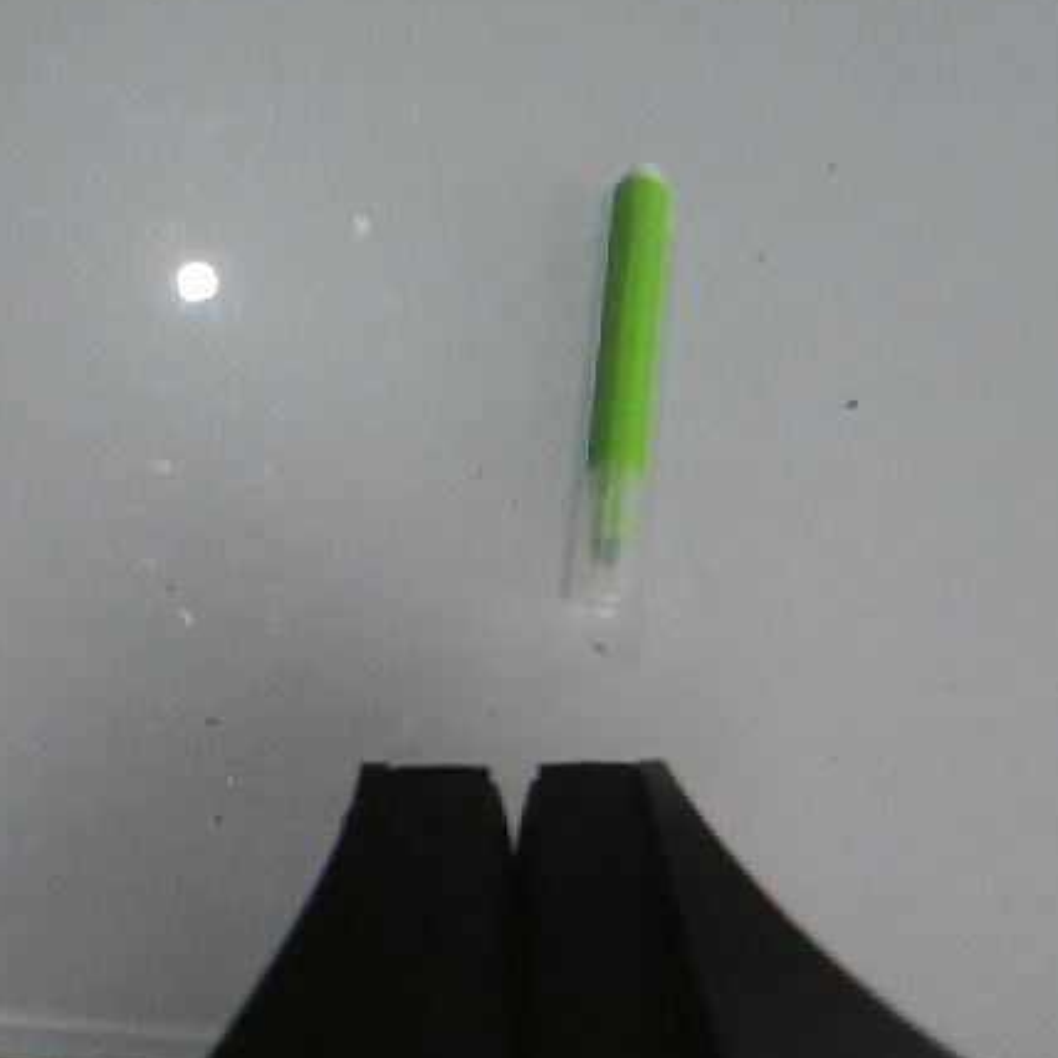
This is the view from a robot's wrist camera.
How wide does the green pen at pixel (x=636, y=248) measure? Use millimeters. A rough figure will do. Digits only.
16
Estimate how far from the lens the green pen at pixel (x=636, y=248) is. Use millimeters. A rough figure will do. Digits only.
347
